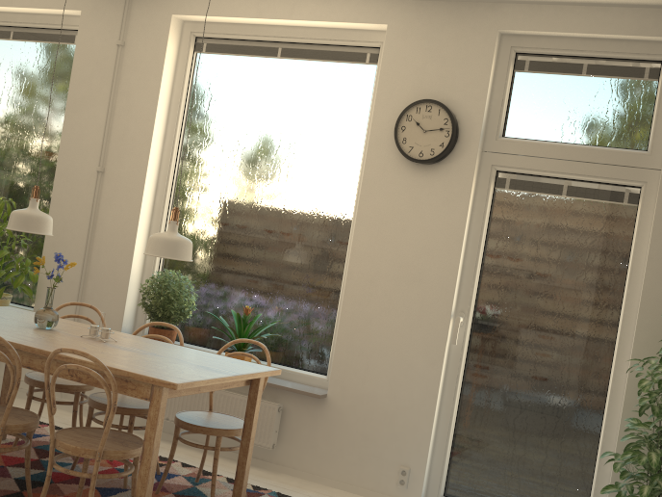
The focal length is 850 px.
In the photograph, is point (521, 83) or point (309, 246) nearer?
point (521, 83)

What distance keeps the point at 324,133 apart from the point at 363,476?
2.11 m

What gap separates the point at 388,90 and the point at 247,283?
1541mm

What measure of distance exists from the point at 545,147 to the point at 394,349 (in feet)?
4.66

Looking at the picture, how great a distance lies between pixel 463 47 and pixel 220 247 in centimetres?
202

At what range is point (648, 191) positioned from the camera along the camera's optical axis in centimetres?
447

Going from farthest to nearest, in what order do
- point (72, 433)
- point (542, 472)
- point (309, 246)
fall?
1. point (309, 246)
2. point (542, 472)
3. point (72, 433)

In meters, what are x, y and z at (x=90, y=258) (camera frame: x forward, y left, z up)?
(5.86, 1.64, -0.07)

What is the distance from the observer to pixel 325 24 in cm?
530

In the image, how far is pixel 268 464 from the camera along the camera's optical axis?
5190mm

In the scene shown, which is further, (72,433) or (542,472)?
(542,472)

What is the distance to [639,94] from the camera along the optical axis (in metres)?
4.56

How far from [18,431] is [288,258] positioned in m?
2.16

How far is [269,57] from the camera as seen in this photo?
5.59m

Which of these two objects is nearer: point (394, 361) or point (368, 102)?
point (394, 361)

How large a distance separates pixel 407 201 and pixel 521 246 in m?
0.70

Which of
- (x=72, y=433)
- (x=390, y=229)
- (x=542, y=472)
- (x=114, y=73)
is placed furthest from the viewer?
(x=114, y=73)

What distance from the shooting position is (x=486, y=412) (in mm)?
4782

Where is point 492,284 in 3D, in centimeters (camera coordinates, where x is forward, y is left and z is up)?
(482, -91, -20)

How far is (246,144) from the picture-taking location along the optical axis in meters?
5.62

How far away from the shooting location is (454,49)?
4881 millimetres

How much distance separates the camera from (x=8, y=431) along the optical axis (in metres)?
3.68

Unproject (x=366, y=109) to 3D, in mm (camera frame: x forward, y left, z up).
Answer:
(5278, -218, 859)
